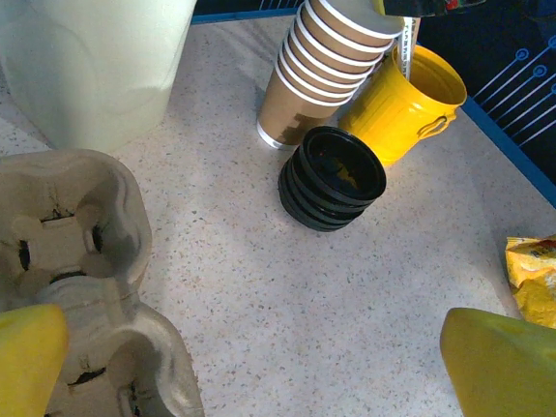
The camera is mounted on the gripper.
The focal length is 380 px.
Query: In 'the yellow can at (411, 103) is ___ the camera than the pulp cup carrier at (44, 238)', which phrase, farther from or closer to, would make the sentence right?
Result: farther from
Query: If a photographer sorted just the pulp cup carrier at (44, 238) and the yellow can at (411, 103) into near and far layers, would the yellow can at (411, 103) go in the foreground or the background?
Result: the background
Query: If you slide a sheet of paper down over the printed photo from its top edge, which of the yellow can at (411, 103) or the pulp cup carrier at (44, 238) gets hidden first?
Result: the yellow can
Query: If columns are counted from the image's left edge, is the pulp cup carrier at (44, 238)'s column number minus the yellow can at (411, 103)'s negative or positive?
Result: negative
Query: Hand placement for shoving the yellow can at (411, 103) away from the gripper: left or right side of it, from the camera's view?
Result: left
